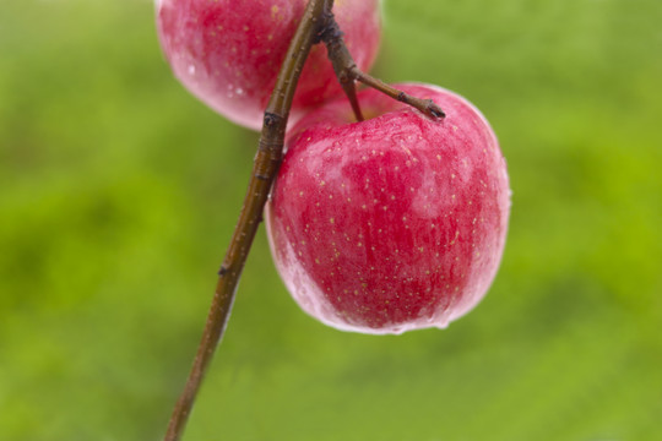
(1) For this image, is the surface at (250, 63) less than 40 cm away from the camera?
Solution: yep
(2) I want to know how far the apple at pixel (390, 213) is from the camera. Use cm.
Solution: 28.8
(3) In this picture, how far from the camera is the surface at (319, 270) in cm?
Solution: 30.0
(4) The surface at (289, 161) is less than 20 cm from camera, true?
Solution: nope
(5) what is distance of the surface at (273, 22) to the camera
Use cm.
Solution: 29.7
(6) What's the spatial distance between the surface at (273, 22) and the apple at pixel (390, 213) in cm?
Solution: 6.9
